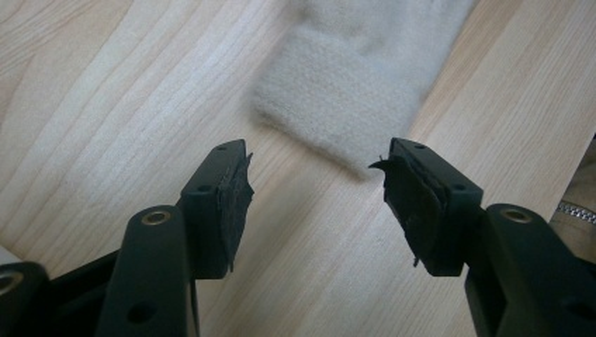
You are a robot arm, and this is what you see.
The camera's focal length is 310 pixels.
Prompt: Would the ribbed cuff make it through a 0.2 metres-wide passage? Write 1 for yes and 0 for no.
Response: 1

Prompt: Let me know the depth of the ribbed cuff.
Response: 0.141 metres

